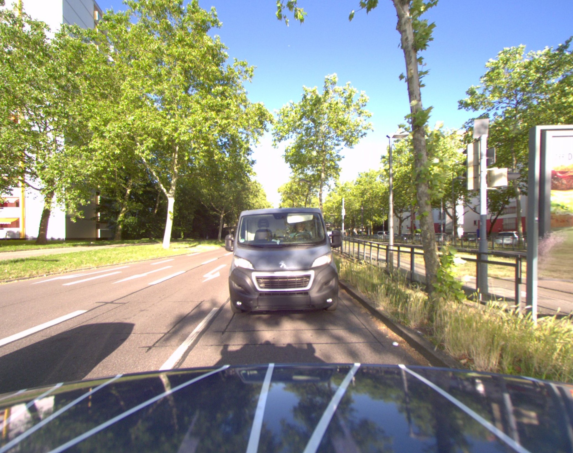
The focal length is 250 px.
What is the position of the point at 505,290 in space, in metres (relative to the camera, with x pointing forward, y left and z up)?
(6.90, -5.62, -1.67)

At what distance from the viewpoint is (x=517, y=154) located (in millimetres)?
19269

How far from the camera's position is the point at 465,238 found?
66.4ft

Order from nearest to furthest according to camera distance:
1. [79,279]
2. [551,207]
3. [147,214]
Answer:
1. [551,207]
2. [79,279]
3. [147,214]

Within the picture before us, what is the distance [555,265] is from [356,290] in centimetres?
381

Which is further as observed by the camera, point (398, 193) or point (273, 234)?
point (398, 193)

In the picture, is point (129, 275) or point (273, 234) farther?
point (129, 275)

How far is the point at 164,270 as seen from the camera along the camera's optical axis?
1216cm

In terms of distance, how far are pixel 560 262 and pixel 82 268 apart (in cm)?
1599

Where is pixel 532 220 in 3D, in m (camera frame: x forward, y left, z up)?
(3.45, -3.11, 0.07)

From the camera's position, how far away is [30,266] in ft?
35.3

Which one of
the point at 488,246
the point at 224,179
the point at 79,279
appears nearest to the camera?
the point at 488,246

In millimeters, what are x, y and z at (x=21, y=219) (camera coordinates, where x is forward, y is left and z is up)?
(33299, 37540, 981)

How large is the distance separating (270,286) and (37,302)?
23.2 feet

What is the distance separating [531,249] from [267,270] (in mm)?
3637

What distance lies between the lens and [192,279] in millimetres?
9710

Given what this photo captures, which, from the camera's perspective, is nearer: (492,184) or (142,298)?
(492,184)

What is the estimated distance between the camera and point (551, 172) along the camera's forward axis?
3.37 meters

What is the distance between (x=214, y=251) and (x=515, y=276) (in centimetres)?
2340

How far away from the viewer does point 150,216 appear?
39.4 metres

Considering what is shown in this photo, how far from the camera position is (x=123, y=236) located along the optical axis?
33243 millimetres

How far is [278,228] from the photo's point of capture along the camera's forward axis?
20.8ft

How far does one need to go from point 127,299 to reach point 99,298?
864 millimetres
